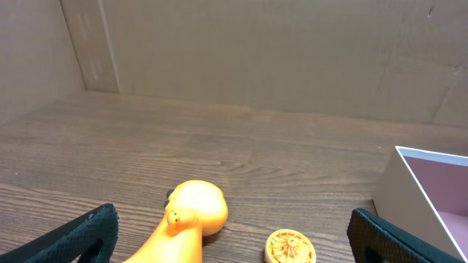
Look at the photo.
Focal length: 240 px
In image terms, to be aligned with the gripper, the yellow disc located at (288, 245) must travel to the left.
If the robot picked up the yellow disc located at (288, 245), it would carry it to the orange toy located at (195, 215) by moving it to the left in the frame.
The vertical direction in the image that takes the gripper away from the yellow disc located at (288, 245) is up.
